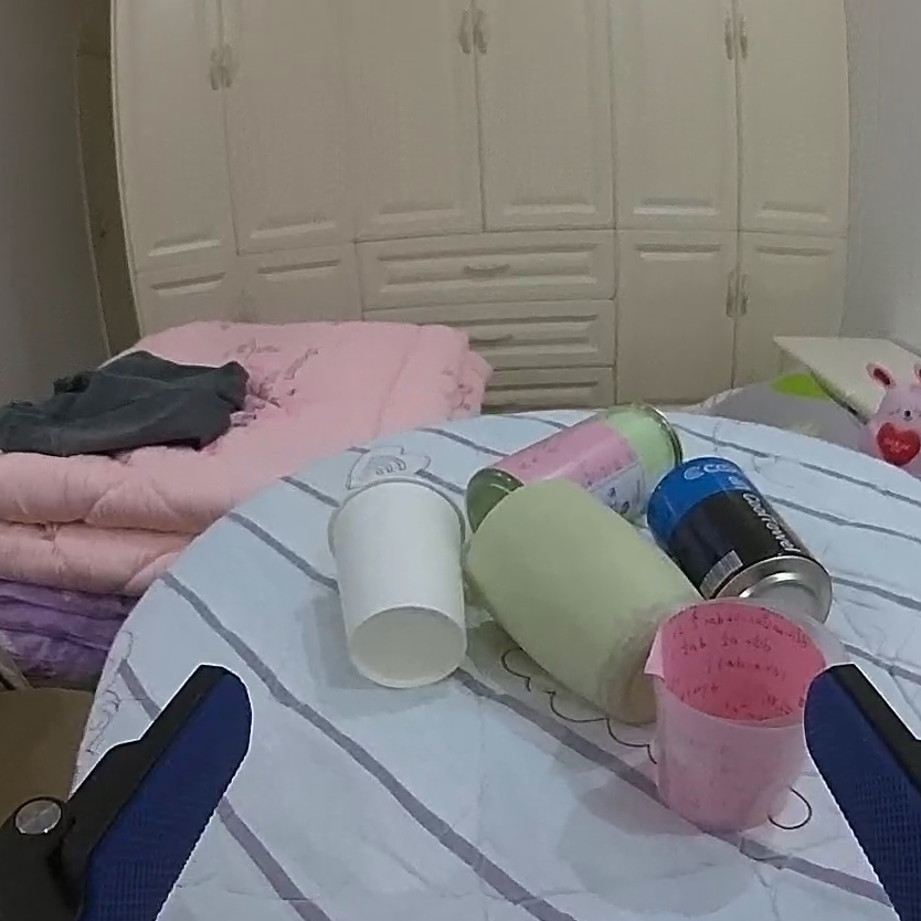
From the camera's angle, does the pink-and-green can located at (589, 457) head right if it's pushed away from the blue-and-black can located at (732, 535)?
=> no
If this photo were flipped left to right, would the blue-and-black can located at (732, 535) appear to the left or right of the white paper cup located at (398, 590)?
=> left
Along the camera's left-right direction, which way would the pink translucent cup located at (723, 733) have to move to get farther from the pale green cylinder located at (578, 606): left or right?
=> right
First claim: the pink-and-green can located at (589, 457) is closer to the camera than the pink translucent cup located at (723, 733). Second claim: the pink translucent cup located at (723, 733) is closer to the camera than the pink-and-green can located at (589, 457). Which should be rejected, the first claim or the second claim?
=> the first claim
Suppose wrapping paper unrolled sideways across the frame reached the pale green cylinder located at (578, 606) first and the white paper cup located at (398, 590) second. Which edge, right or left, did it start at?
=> right
